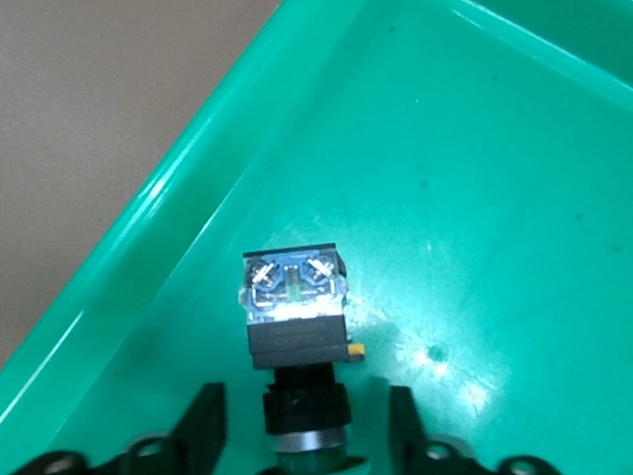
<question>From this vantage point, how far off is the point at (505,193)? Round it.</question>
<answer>7 inches.</answer>
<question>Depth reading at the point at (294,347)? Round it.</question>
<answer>6 inches.</answer>
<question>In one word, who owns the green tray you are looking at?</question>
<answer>Unknown</answer>
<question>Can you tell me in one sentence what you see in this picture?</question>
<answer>I see a black electrical switch part with a clear, bluish terminal cover in a shiny green tray, with my two black gripper fingers at the bottom edge and a brownish-grey surface at the upper left.</answer>
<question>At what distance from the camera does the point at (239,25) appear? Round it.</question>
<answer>8 inches.</answer>
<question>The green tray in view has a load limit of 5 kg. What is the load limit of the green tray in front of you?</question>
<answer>5 kg</answer>
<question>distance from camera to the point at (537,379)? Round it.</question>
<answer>7 inches.</answer>
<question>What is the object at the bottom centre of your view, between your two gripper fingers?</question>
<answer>An electrical switch part</answer>
